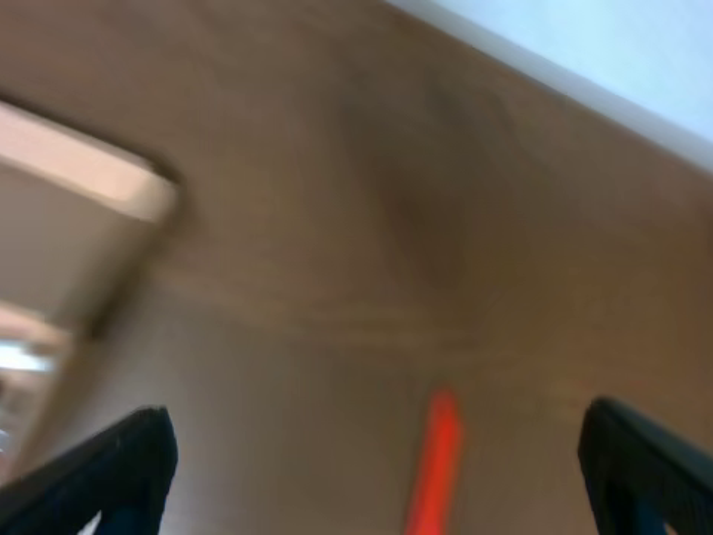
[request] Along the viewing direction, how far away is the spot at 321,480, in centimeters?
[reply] It's roughly 39.8 cm from the lens.
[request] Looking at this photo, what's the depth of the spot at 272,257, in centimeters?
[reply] Around 40.9 cm.
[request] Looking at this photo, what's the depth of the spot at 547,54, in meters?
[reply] It's roughly 0.516 m from the lens.
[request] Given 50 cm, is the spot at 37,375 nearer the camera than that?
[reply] yep
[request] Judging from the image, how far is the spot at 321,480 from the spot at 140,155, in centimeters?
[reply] Somewhere around 30.2 cm.
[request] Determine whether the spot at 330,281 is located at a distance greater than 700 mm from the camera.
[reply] nope
